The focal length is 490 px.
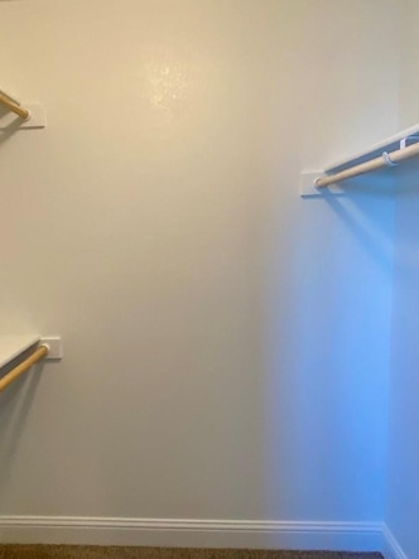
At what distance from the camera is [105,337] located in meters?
1.93

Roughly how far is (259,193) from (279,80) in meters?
0.41

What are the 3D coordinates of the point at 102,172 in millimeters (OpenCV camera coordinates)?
(-410, -407, 1850)

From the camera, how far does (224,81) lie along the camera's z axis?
6.02ft

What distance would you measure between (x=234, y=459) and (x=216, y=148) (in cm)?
123

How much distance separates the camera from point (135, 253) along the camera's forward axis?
189 centimetres

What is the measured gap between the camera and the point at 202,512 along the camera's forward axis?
80.0 inches

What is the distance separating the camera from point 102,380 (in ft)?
6.39

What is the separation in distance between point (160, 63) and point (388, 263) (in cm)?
112

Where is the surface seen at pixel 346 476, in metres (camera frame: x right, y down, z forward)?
(0.54, 0.78, 2.03)

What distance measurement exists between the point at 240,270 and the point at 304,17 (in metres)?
0.94

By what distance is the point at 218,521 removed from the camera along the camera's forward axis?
2033mm

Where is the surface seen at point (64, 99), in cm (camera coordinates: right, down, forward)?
(-55, -68, 182)

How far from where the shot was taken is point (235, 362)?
6.39 ft

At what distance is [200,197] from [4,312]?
2.93ft

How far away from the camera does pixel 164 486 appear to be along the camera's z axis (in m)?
2.01

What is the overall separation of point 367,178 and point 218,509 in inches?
56.1

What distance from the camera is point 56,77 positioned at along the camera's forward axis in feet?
5.94
